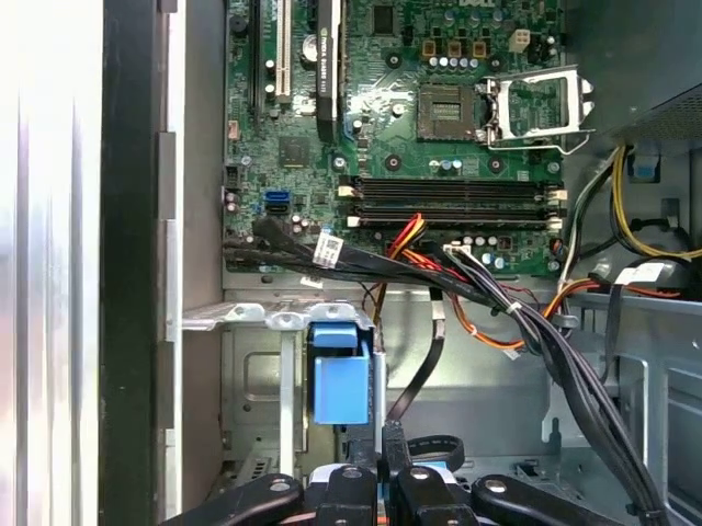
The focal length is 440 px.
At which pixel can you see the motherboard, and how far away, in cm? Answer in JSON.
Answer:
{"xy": [416, 132], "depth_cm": 31.4}

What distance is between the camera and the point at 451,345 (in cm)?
33.1

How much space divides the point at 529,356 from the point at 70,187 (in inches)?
14.47

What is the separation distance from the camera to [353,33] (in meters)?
0.313

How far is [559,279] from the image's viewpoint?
0.305m

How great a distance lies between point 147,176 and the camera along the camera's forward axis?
0.496 feet

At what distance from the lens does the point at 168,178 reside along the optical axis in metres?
0.157

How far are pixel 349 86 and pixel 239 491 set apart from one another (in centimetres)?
28.1

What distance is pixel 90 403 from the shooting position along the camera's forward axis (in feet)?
1.047

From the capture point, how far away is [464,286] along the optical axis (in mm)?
257

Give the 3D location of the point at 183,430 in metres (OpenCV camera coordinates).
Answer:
(-0.062, 0.061, 0.161)

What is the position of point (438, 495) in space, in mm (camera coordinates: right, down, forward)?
(20, 52, 99)

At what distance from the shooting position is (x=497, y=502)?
102mm

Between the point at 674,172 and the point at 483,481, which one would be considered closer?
the point at 483,481

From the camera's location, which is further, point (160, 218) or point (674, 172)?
point (674, 172)

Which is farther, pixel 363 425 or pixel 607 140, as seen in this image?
pixel 607 140

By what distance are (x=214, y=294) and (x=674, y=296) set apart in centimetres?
29.8

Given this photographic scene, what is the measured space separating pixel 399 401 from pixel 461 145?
0.185 metres
